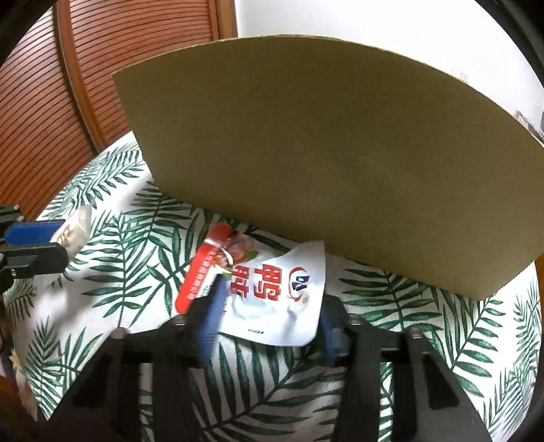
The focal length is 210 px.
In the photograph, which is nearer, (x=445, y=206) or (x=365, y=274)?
(x=445, y=206)

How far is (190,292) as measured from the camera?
11.8cm

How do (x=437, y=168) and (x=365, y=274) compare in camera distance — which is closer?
(x=437, y=168)

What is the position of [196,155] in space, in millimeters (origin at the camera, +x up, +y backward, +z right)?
(39, -118, -45)

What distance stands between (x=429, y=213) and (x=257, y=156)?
8.6 cm

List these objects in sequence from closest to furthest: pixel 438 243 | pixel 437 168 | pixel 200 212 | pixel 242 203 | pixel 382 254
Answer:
pixel 437 168
pixel 438 243
pixel 382 254
pixel 242 203
pixel 200 212

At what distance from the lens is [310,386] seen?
86 mm

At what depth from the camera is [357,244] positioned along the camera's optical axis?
4.70 inches

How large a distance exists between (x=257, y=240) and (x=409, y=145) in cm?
11.2

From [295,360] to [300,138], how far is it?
0.109 metres

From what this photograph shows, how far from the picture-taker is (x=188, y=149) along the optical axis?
11.6 cm

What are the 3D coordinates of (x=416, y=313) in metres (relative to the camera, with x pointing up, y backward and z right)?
(-0.060, -0.106, 0.095)

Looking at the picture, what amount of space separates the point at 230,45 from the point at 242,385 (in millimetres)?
155

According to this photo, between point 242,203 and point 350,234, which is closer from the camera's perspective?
point 350,234

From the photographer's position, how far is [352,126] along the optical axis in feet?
0.223

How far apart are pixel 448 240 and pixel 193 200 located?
0.177m

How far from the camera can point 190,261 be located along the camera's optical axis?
0.450ft

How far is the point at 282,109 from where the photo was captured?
0.074 metres

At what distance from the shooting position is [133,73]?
0.265 ft

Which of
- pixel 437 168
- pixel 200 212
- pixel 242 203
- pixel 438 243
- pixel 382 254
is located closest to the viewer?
pixel 437 168

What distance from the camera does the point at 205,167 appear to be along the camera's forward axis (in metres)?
0.123

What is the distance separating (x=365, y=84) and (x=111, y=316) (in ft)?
0.616

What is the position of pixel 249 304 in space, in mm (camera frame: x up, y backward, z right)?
(-42, -103, -11)
